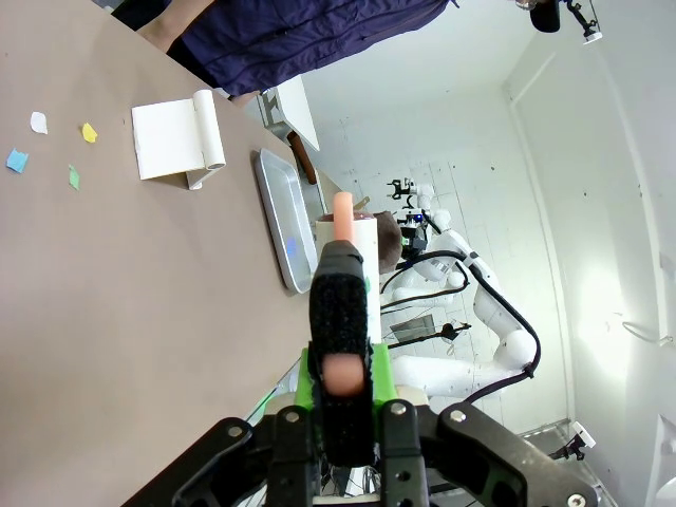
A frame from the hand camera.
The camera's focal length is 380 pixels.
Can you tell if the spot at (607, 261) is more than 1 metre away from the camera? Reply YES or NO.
YES
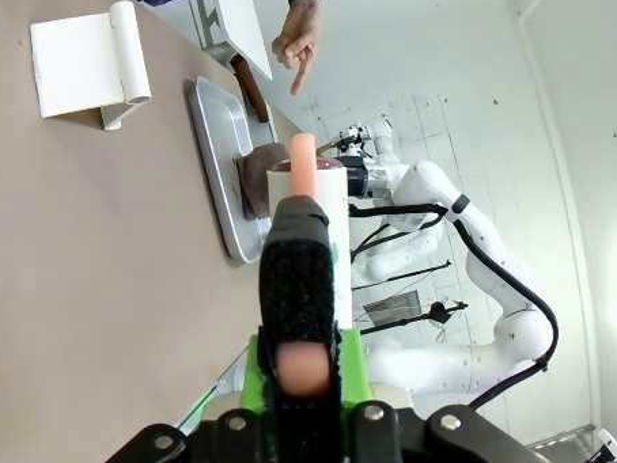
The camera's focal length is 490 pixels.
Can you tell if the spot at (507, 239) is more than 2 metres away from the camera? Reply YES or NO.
YES
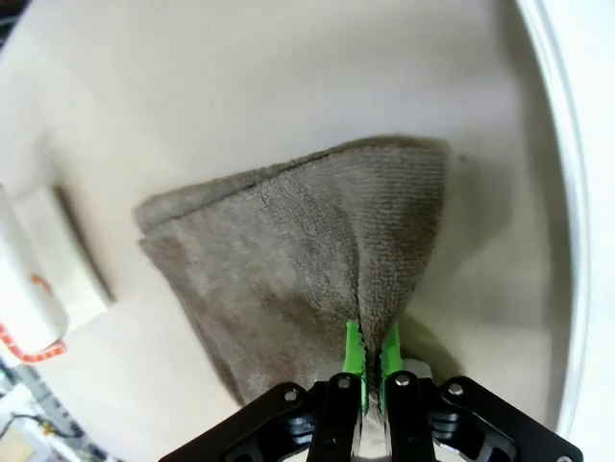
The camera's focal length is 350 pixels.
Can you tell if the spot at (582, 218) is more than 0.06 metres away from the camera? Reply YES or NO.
YES
